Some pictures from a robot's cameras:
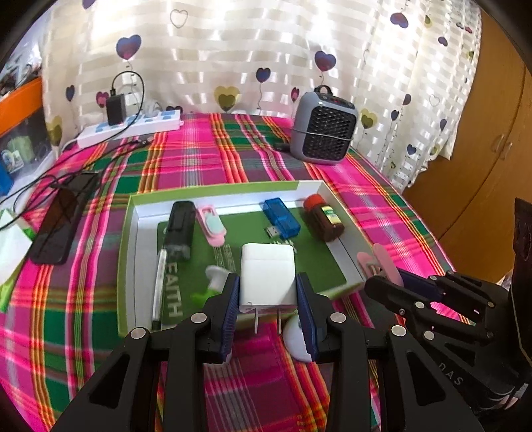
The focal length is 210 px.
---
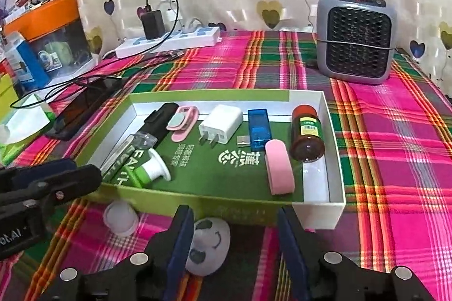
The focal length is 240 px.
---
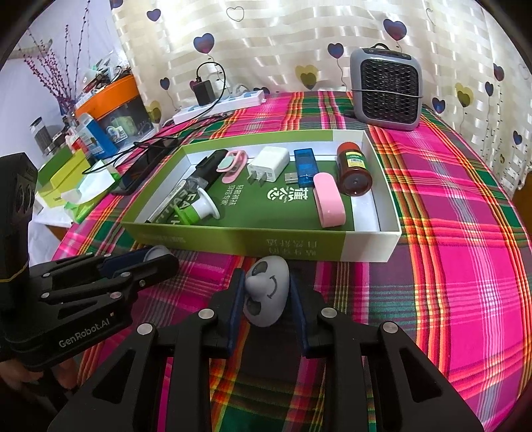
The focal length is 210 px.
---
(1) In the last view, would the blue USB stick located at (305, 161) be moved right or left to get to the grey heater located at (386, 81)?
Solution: Right.
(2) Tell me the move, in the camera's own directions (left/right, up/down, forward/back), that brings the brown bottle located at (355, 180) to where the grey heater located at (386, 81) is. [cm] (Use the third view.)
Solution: 9.8 cm to the right, 16.6 cm up, 4.2 cm forward.
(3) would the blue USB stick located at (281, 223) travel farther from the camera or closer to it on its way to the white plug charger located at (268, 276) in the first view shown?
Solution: Closer.
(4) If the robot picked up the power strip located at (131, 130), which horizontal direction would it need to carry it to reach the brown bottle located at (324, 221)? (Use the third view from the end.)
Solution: Right.
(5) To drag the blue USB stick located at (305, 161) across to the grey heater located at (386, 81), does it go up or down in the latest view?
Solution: Up.
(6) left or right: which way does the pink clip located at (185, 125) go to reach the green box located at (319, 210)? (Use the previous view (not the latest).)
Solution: Right.
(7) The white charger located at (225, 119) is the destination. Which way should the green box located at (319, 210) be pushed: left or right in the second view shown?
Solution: Left.
